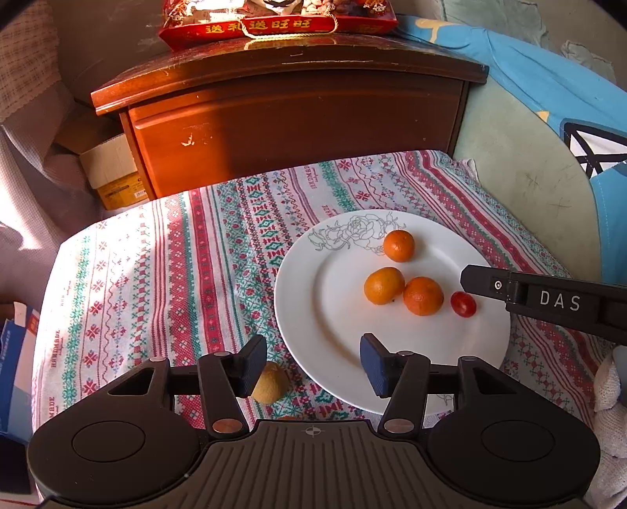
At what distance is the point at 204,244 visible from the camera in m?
0.284

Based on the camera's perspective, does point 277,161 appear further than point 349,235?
Yes

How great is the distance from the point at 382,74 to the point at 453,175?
173mm

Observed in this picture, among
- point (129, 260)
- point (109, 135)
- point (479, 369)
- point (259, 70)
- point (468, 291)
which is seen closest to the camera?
point (479, 369)

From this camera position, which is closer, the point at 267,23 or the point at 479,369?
the point at 479,369

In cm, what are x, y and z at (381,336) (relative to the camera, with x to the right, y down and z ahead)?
(5.1, 5.1, 21.9)

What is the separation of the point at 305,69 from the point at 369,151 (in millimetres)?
155

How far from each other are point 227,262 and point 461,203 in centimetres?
28.5

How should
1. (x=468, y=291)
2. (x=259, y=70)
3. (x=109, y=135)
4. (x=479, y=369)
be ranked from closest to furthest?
1. (x=479, y=369)
2. (x=468, y=291)
3. (x=259, y=70)
4. (x=109, y=135)

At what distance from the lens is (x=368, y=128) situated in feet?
1.134

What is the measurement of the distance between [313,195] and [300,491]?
313mm

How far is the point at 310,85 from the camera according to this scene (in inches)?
11.05

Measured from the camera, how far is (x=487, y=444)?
0.156 ft

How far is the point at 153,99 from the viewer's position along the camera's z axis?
239 millimetres

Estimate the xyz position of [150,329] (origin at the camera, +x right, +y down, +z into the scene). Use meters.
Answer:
(-0.139, 0.050, 0.216)

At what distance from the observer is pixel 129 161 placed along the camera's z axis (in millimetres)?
386

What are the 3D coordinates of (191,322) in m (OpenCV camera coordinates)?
(-0.103, 0.044, 0.228)

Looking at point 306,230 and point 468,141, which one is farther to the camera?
point 468,141

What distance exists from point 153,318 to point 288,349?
0.125 m

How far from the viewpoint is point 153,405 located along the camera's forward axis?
0.204 feet

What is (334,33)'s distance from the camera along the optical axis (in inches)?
14.83

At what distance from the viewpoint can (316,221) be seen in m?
0.302

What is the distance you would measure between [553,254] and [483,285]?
0.744 feet
